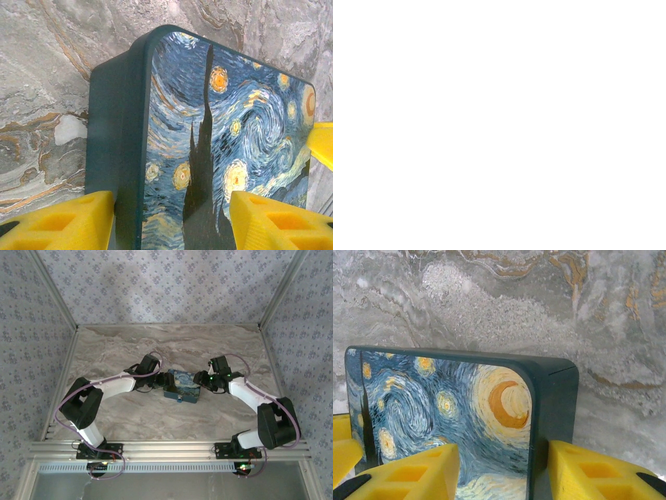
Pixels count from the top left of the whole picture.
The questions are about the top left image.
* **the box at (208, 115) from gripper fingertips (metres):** 0.04
